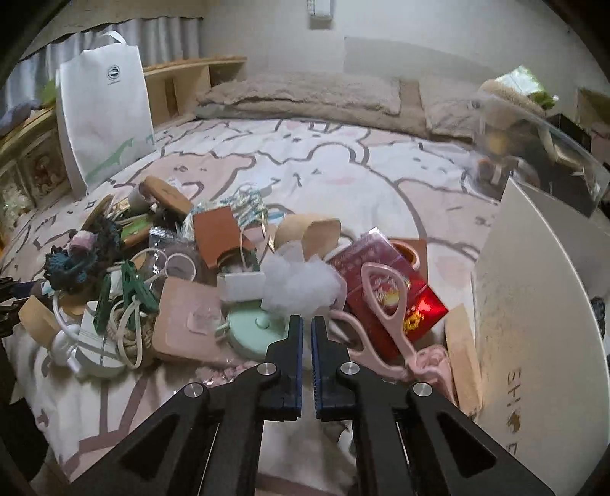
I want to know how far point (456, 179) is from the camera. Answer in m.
From the lens, point (456, 179) is about 0.405 m away.
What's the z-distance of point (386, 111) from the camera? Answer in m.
Point (386, 111) is at a depth of 0.645 m.
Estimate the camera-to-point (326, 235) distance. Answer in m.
Looking through the camera, point (326, 235) is about 0.204 m away.
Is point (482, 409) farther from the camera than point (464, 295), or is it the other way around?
Depth comparison of point (482, 409) and point (464, 295): the farther is point (464, 295).
